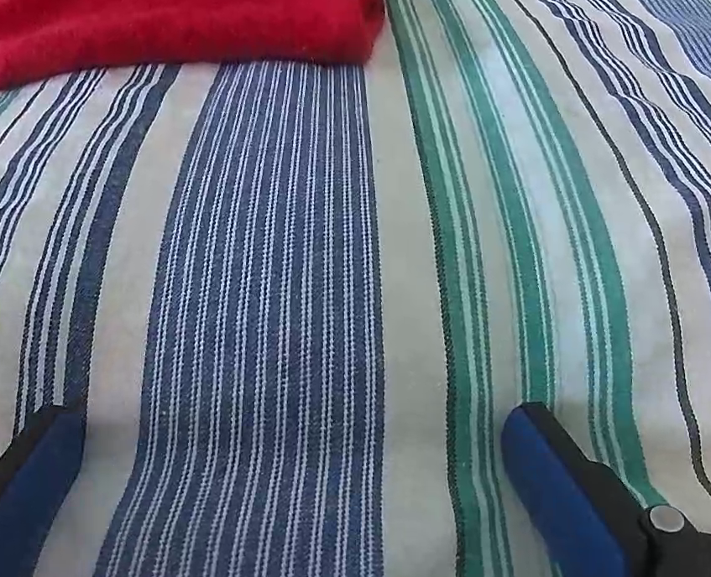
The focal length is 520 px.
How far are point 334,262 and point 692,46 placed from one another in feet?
0.664

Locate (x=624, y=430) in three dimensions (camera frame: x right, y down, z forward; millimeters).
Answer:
(55, 29, 92)

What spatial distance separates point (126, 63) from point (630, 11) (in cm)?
23.0

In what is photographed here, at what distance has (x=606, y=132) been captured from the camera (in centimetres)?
14.5

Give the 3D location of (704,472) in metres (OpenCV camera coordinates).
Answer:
(0.073, 0.038, 0.084)

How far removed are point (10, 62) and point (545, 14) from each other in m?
0.232

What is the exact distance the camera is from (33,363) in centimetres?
9.8

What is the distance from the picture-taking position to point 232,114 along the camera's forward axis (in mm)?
149

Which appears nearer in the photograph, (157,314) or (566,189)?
(157,314)

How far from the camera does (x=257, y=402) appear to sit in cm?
9.6

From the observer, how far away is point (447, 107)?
0.153 m

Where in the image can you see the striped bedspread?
[283, 274]

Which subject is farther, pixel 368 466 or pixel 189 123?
pixel 189 123

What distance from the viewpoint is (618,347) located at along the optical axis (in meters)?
0.102

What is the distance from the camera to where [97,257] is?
115 millimetres

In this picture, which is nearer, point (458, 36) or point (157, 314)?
point (157, 314)

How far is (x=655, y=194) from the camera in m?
0.128

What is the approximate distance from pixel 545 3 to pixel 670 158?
0.356 feet
